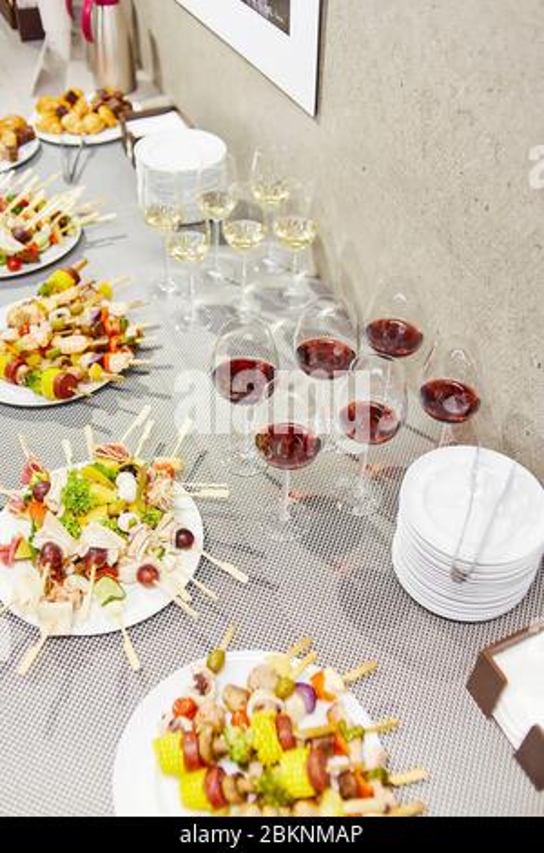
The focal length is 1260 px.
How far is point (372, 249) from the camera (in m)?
1.73
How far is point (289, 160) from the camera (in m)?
1.90
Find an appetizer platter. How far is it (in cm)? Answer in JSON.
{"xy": [258, 741], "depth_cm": 120.7}
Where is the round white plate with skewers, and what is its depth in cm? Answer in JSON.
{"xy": [144, 728], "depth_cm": 125.0}
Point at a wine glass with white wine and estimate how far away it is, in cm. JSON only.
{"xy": [162, 211], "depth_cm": 181.8}
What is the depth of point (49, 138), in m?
2.32
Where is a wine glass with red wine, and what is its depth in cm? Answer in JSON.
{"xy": [287, 449], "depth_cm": 140.3}
